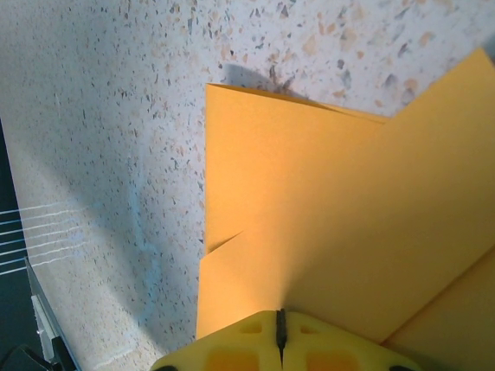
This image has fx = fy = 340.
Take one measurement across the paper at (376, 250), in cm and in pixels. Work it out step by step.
Physical size ≈ 4.5 cm
Edges: (343, 114), (395, 329)
Size in the image = √((395 − 343)² + (329 − 114)²) = 221 px
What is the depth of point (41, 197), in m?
0.355
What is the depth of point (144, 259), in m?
0.168
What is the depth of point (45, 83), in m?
0.248
